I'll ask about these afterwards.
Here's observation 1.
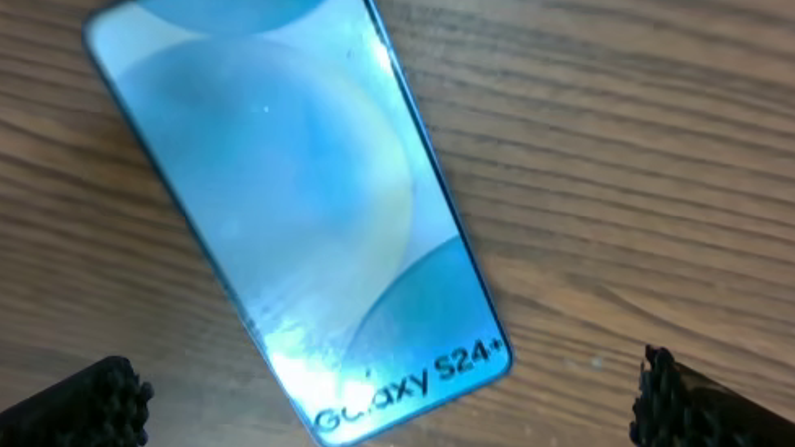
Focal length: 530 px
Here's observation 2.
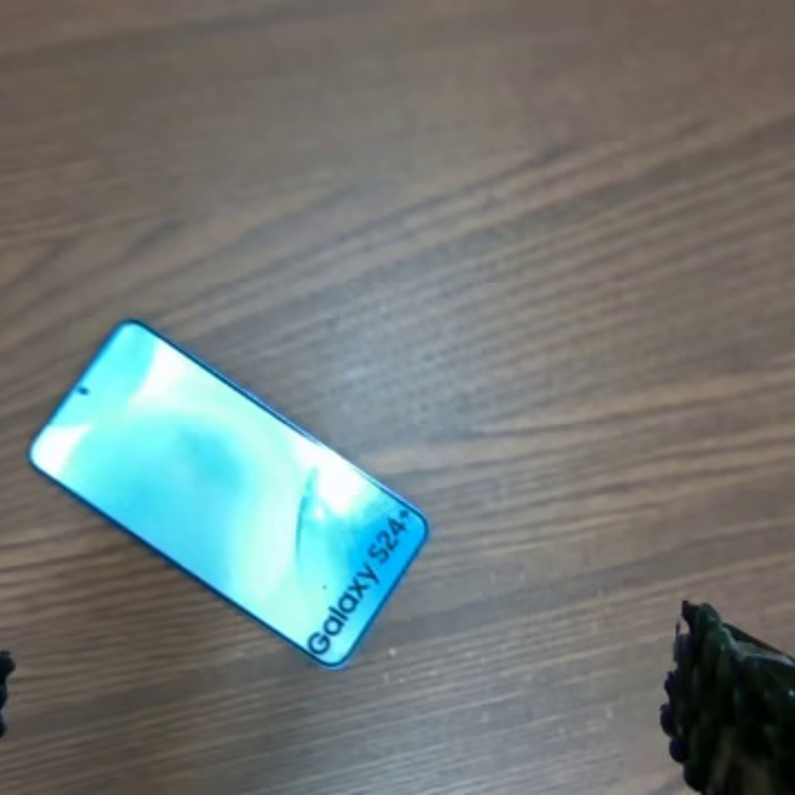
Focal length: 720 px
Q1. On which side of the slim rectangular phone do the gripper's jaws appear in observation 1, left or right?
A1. Right.

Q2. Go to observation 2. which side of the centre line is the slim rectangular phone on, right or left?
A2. Left.

